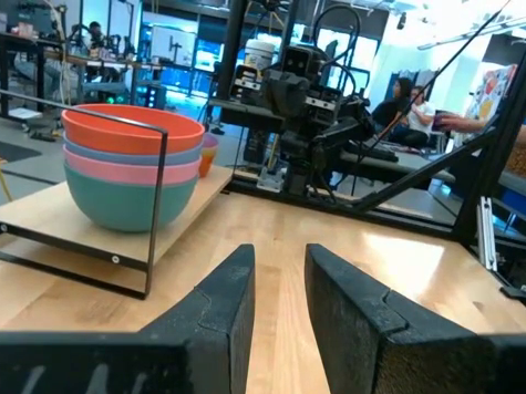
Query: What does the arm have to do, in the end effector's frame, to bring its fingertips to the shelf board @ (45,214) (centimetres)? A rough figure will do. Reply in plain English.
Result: The hand-frame displacement from the fingertips to the shelf board @ (45,214) is 25 centimetres to the left, 10 centimetres down and 29 centimetres forward.
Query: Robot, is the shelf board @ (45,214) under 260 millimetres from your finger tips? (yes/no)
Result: no
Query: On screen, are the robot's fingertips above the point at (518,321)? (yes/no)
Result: Yes.
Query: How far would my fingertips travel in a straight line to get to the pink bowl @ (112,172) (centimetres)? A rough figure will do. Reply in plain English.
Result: From the end effector fingertips to the pink bowl @ (112,172) it is 29 centimetres.
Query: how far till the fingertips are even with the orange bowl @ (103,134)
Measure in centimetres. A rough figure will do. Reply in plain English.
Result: The forward offset of the orange bowl @ (103,134) from the gripper's fingertips along the approach axis is 25 centimetres.
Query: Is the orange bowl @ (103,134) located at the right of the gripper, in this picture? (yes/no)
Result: no
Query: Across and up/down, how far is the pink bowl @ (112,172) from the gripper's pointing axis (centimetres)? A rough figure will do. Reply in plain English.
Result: To center the pink bowl @ (112,172) on the tool axis, the gripper moves 15 centimetres to the left and 4 centimetres down.
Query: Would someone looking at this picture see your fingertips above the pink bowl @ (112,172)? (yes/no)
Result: No.
